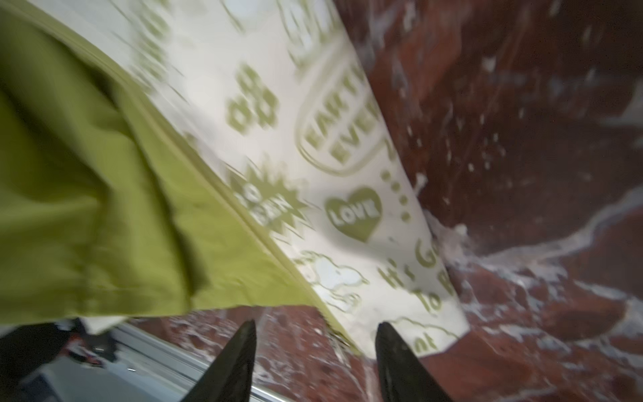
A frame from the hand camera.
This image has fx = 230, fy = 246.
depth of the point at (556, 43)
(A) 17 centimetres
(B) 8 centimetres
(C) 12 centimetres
B
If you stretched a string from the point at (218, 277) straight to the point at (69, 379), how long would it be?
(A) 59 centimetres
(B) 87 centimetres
A
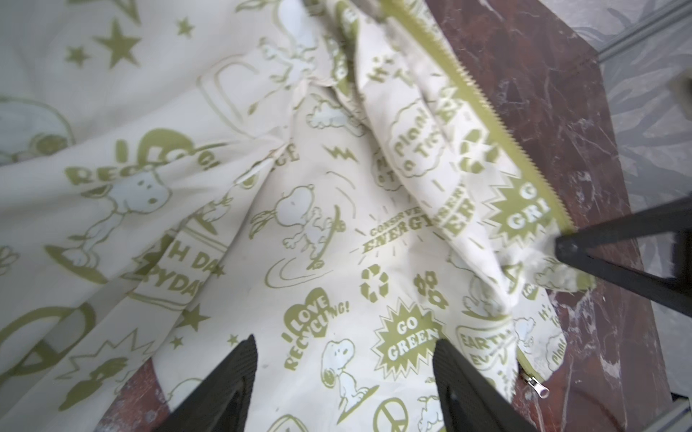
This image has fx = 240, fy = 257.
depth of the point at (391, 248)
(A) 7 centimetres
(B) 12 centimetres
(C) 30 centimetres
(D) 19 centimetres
D
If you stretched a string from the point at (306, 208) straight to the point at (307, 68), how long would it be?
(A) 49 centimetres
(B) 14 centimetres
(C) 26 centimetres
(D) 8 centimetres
D
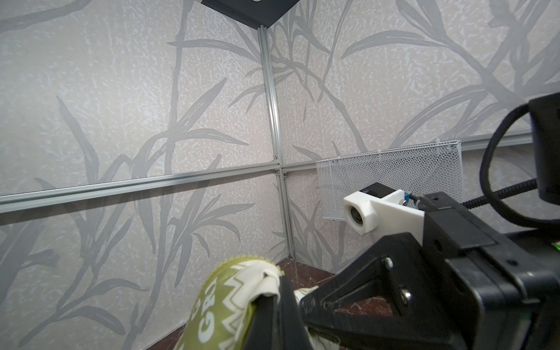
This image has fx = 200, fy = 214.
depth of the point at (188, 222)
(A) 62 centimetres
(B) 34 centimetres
A
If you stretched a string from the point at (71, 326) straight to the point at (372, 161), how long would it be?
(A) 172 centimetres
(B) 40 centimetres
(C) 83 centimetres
C
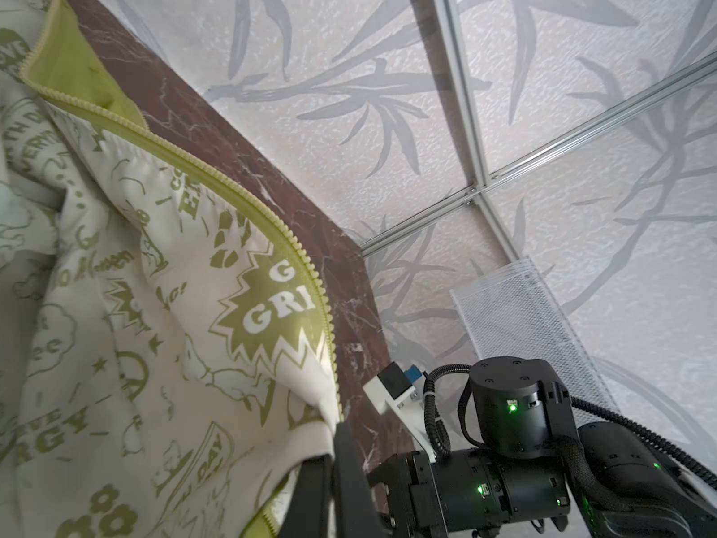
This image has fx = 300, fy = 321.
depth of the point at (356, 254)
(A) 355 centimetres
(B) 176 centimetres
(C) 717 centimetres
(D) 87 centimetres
D
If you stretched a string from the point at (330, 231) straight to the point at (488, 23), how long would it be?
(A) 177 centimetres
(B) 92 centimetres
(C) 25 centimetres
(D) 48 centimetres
D
